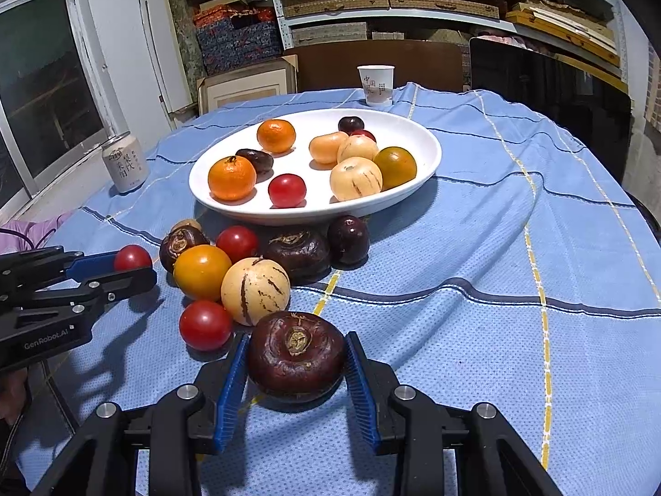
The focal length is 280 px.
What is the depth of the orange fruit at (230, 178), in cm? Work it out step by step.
Real size ≈ 4.5 cm
Opposite edges: (208, 186), (255, 170)
Size in pixels = sqrt((255 - 208)^2 + (186 - 170)^2) = 50 px
Distance from the camera = focal length * real size / size in pixels = 280 * 4.5 / 50 = 25.2 cm
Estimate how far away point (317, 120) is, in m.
0.350
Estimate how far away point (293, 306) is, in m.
0.170
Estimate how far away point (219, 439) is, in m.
0.062
